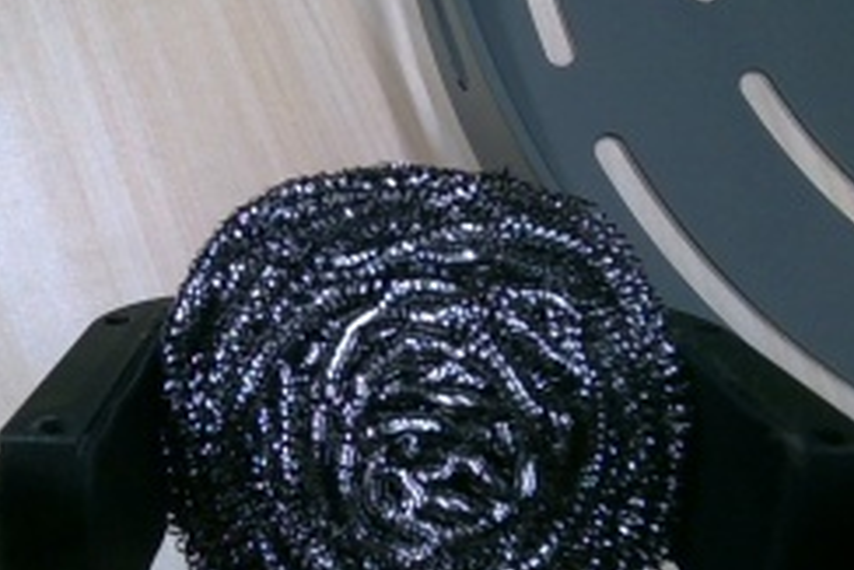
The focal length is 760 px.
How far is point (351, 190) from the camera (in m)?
0.07
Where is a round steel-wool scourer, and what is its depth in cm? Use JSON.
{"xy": [425, 438], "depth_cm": 6.3}
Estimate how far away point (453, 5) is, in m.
0.19
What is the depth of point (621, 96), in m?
0.19
